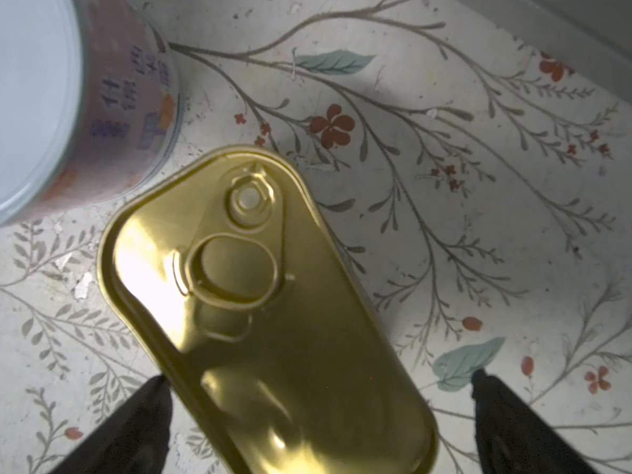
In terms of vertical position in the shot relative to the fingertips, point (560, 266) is further up.
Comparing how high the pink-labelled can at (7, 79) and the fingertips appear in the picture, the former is higher.
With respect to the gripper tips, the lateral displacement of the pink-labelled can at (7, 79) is 6 cm left.
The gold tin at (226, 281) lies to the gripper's left.
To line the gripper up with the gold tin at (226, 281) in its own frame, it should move 2 cm left and 3 cm up.
